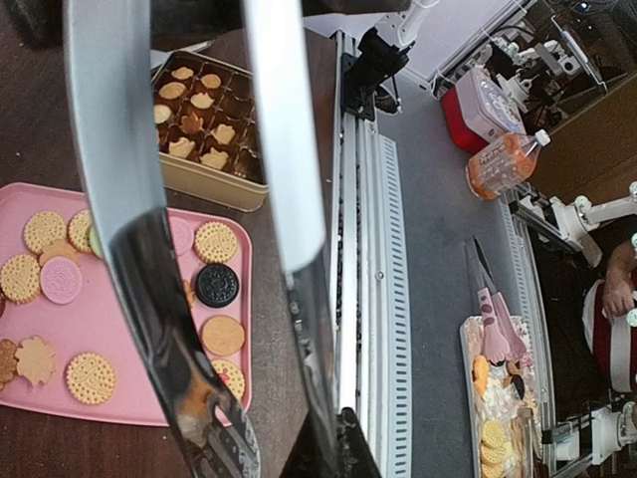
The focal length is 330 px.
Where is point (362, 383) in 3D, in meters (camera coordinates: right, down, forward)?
(0.042, 0.162, 0.381)

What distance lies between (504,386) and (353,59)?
703mm

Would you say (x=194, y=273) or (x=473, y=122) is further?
(x=473, y=122)

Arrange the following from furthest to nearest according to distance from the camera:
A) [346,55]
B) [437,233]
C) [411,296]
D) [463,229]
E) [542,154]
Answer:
[542,154]
[346,55]
[463,229]
[437,233]
[411,296]

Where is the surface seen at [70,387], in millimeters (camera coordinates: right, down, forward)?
(-227, 122, 219)

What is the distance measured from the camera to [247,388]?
30.5 centimetres

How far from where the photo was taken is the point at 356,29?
0.698 metres

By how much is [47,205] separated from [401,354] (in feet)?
1.516

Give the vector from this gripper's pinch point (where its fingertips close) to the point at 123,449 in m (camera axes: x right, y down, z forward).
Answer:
(-0.188, 0.130, 0.138)

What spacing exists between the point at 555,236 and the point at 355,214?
2.344 ft

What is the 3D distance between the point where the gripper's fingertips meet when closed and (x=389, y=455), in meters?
0.339

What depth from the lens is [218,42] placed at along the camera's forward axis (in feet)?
1.584

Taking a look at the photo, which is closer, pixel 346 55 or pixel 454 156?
pixel 346 55

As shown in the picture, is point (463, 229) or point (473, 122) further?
point (473, 122)

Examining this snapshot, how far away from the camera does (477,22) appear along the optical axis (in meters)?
0.626

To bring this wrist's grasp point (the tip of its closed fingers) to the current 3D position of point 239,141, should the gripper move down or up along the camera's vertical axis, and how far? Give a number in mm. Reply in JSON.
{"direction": "up", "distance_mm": 179}

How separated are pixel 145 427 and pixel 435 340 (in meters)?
0.390

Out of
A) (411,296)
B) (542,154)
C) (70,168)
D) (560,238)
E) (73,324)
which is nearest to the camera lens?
(73,324)

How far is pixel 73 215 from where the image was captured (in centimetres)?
27.9

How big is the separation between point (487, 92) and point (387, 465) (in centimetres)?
76.4

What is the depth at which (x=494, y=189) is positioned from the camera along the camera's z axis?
64.2 cm

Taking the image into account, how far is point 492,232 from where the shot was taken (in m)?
0.656

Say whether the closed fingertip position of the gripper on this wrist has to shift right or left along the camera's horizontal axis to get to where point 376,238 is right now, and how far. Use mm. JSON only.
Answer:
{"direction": "right", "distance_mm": 69}

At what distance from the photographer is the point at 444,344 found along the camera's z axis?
46.8 centimetres

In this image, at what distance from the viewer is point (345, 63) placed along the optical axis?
0.632 m

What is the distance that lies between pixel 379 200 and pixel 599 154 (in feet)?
8.414

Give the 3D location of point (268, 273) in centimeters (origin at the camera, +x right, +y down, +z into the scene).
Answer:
(-6.8, 2.7, 37.7)
